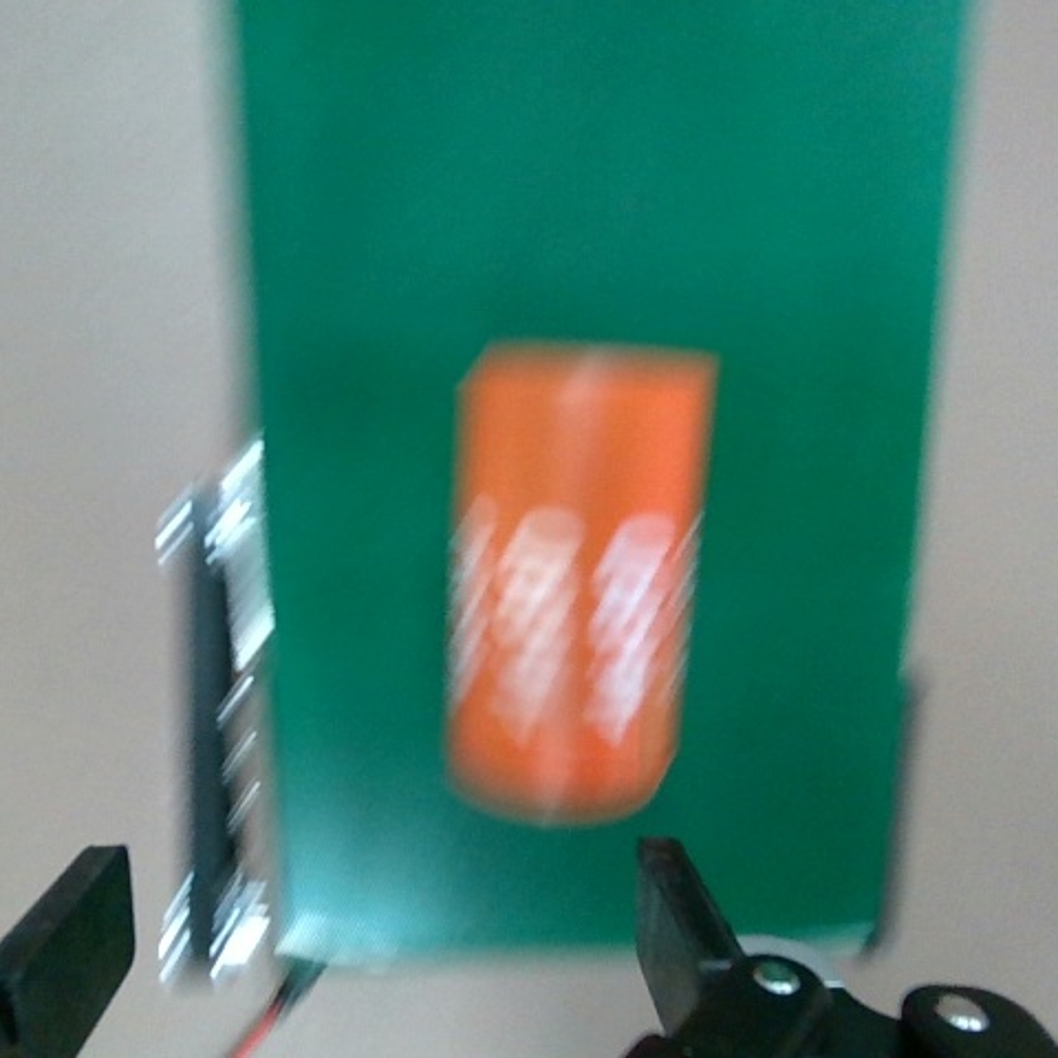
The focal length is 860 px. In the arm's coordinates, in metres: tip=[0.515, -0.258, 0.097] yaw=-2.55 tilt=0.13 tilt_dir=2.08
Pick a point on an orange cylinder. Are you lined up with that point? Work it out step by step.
Orange cylinder: at (585, 439)
Going straight down, the gripper lands at: (401, 766)
Gap right in the image ≈ 0.040 m
Gap up in the image ≈ 0.077 m
Image right, in the arm's axes = (cos(yaw), sin(yaw)) = (cos(-2.55), sin(-2.55)) = (-0.830, -0.558)
Image up, in the arm's axes = (-sin(yaw), cos(yaw)) = (0.558, -0.830)
Move = gap right × image right + gap up × image up = 0.040 × (-0.830, -0.558) + 0.077 × (0.558, -0.830) = (0.010, -0.086) m
New position = tip + move = (0.515, -0.258) + (0.010, -0.086) = (0.525, -0.344) m
Length of the move = √(0.010² + (-0.086)²) = 0.087 m
Lined up (within 0.02 m)? 0.087 ≥ 0.02, so no
